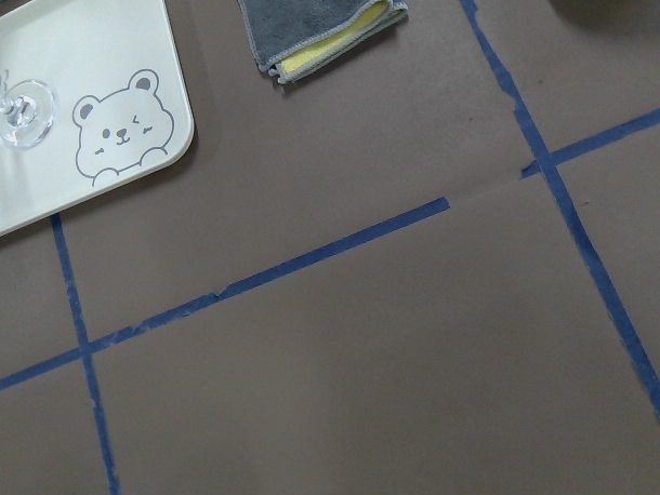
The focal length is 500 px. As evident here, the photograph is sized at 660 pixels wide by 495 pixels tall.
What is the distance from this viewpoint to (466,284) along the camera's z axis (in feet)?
1.16

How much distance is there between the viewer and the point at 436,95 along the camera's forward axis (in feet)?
1.25

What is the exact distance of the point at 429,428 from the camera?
34.4 cm

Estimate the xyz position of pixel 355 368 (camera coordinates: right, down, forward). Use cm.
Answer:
(1.8, 8.8, 36.4)

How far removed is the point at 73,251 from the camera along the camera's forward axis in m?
0.45

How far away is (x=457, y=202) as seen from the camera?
1.197 feet

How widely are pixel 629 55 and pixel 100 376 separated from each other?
474 mm

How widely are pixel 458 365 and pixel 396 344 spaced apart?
1.76 inches

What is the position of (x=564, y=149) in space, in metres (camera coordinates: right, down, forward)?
(0.164, -0.069, 0.351)

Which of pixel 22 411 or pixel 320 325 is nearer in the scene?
pixel 320 325

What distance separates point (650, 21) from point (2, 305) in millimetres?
575

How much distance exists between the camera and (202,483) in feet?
1.24

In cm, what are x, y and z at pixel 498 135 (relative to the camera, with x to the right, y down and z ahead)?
(12.3, -8.2, 36.5)

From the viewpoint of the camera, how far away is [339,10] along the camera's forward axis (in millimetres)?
397

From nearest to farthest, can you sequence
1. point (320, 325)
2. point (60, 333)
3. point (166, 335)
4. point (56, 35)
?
point (320, 325) < point (166, 335) < point (60, 333) < point (56, 35)

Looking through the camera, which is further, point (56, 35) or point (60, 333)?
point (56, 35)

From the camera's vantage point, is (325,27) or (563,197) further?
(325,27)

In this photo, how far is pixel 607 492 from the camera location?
311mm

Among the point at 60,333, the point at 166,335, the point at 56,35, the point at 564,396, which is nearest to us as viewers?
the point at 564,396

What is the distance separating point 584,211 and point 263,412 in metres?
0.27

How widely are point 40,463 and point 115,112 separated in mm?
310

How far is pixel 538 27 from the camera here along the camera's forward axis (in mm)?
371

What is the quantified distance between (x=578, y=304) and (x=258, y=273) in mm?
232
